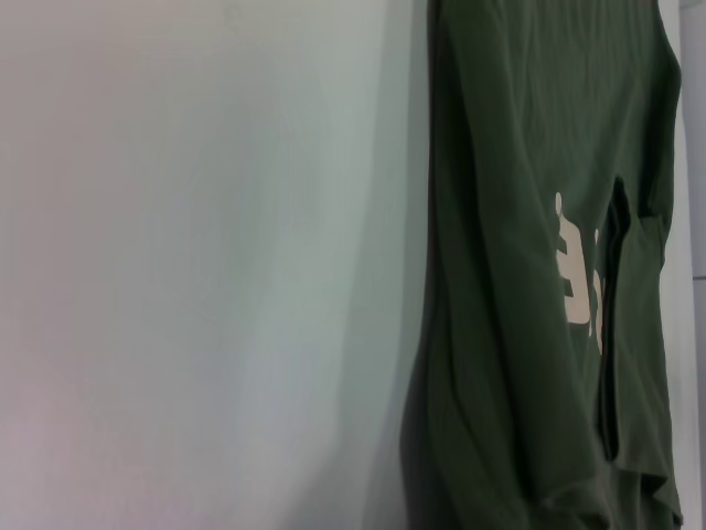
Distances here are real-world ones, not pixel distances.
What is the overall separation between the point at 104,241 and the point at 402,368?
0.323 ft

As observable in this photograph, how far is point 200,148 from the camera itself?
122mm

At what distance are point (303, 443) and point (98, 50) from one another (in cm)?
8.5

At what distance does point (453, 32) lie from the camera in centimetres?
20.6

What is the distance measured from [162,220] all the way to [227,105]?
0.03 metres

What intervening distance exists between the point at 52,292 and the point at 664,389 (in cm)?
44.8

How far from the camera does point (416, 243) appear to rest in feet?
0.64

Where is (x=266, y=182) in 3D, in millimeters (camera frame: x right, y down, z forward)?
(-16, -18, 138)

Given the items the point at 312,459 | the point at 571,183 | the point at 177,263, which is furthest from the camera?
the point at 571,183

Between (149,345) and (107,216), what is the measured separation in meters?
0.02

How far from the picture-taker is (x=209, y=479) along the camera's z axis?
118 mm

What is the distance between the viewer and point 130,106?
0.11 metres

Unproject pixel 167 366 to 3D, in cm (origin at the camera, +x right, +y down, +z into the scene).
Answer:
(-3.0, 1.6, 11.2)

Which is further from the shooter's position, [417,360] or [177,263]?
[417,360]

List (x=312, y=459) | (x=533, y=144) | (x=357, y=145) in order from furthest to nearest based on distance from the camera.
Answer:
1. (x=533, y=144)
2. (x=357, y=145)
3. (x=312, y=459)

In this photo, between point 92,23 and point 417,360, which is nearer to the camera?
point 92,23

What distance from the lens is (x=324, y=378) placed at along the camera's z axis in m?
0.15

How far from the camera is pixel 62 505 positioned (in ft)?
0.31

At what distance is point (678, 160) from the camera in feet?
2.69

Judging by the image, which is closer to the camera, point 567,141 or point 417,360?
point 417,360

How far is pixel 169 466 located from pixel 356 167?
8.8 centimetres

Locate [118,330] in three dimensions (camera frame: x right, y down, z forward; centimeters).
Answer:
(-3.5, 0.9, 10.5)

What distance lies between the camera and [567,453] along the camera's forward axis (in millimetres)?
171
